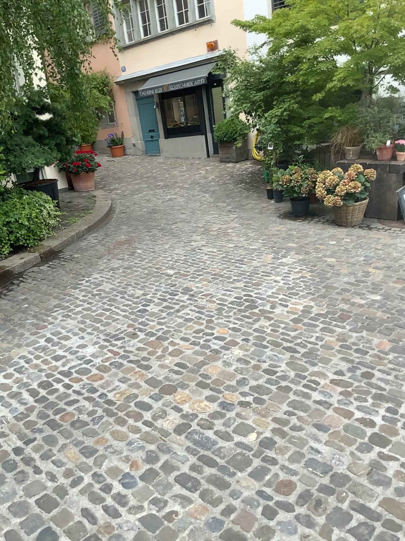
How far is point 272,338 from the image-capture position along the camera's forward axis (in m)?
3.23

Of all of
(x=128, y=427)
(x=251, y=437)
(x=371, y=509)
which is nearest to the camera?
(x=371, y=509)

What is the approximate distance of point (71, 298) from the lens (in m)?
4.34

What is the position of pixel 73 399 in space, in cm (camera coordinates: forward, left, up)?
(270, 77, -81)

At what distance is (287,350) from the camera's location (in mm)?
3041

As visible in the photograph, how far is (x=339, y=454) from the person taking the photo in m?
2.09

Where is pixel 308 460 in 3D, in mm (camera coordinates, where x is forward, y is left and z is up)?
(2072, -492, -905)

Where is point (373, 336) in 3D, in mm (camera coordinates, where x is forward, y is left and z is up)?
(3086, -1183, -491)

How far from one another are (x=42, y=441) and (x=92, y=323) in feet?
4.74

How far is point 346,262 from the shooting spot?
4.48 meters

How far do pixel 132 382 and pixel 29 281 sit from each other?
2.64 metres

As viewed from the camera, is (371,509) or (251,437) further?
(251,437)

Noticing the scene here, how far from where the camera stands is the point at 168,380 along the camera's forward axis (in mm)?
2822

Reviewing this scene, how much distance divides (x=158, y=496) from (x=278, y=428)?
697mm

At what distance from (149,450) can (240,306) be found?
68.9 inches

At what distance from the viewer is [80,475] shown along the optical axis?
2.12 meters

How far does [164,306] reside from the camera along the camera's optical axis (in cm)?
393

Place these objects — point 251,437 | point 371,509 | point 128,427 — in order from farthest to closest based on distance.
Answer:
point 128,427 → point 251,437 → point 371,509

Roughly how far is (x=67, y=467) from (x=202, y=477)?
667mm

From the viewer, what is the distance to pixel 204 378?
2811mm

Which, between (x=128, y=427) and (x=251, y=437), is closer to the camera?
(x=251, y=437)

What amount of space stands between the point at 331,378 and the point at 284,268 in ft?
6.32
